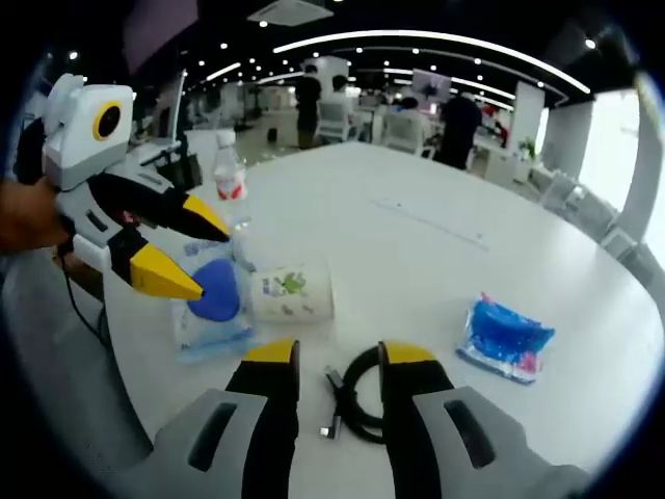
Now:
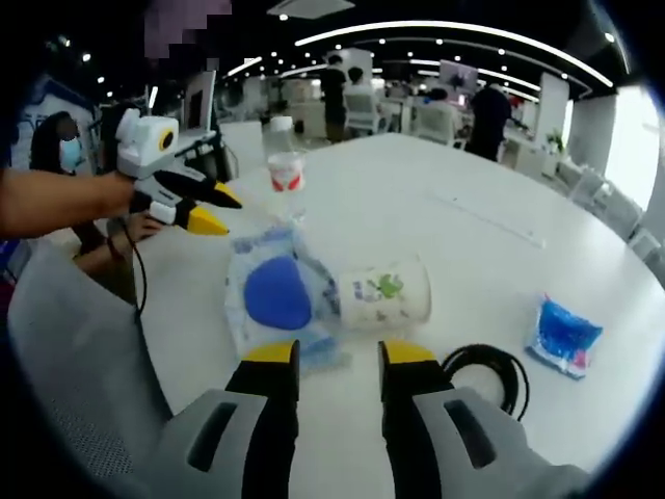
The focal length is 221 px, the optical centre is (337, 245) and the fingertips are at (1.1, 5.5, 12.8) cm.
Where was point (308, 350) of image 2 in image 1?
[231, 339]
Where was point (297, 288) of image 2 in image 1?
[231, 286]
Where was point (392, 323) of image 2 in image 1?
[299, 317]
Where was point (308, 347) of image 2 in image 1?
[232, 337]
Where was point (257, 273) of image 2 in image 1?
[199, 273]
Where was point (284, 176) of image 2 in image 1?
[227, 186]
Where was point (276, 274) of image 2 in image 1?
[215, 274]
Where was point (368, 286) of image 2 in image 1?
[274, 282]
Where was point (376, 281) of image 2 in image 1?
[282, 278]
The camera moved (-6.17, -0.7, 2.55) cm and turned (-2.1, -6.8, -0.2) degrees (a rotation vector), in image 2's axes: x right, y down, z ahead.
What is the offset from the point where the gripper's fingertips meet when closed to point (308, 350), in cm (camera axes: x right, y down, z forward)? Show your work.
Match in image 1: (231, 339)
Lens distortion: too large to triangulate
Depth: about 18.9 cm
Right of the camera: about -2.7 cm
Down from the camera: about 9.8 cm
Offset = (right, down, depth) - fingertips = (-2.7, 9.8, 18.9) - (1.1, 5.5, 12.8) = (-3.8, 4.3, 6.1) cm
Between the fingers? no
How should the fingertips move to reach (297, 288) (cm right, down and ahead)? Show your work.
Match in image 1: (231, 286)
Lens distortion: too large to triangulate
Depth: about 25.0 cm
Right of the camera: about -4.6 cm
Down from the camera: about 5.0 cm
Offset = (right, down, depth) - fingertips = (-4.6, 5.0, 25.0) - (1.1, 5.5, 12.8) = (-5.7, -0.5, 12.2) cm
Between the fingers? no
